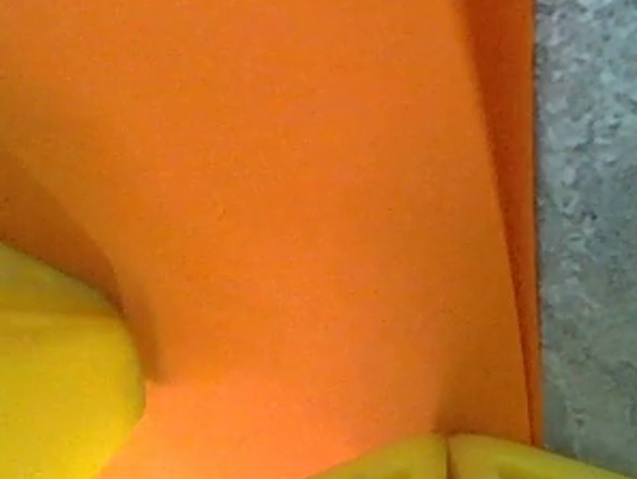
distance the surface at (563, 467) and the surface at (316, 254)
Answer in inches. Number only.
1.4

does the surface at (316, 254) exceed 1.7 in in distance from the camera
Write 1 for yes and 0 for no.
1

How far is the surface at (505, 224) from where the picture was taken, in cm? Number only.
7.8

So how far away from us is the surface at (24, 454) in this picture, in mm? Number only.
107

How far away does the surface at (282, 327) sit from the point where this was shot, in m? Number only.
0.104

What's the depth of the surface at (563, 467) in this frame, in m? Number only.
0.079

